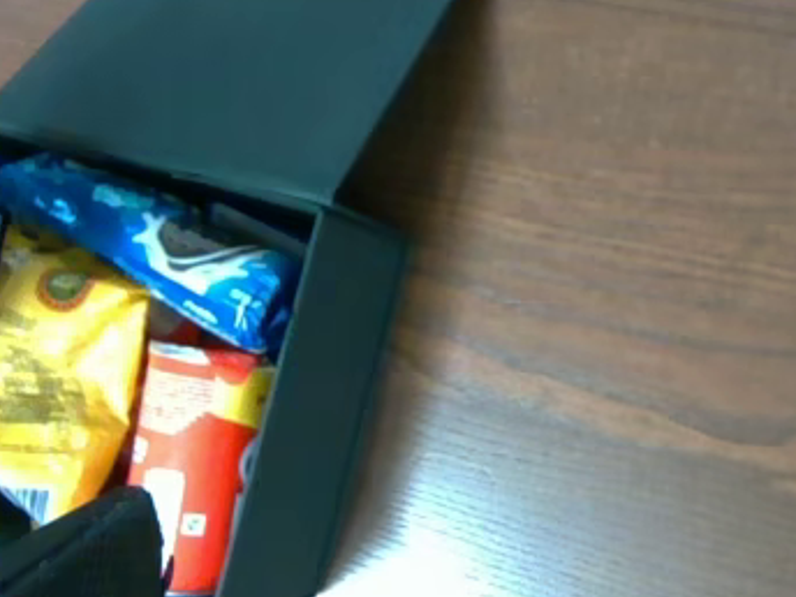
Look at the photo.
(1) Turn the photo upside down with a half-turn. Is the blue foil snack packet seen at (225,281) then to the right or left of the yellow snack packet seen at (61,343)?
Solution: Left
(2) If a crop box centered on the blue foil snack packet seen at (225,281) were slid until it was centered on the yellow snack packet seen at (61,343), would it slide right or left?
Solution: Left
